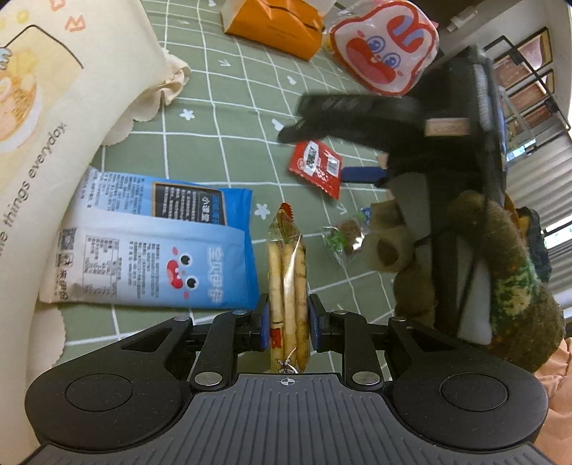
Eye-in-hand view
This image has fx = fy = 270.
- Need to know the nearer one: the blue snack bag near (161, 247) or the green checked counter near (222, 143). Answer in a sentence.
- From the camera's viewpoint, the closer of the blue snack bag near (161, 247) and the green checked counter near (222, 143) is the blue snack bag.
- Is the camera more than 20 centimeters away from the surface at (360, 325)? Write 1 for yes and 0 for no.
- 0
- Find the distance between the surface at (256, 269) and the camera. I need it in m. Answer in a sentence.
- The surface at (256, 269) is at a depth of 0.201 meters.
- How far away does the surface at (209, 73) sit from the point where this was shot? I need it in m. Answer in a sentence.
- Seen from the camera, the surface at (209, 73) lies at a depth of 0.246 meters.
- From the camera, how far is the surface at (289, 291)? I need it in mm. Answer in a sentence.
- In this image, the depth of the surface at (289, 291) is roughly 123 millimeters.
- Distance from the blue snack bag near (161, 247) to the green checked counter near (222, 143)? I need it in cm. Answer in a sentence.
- The estimated distance from the blue snack bag near (161, 247) to the green checked counter near (222, 143) is 11.5 centimeters.
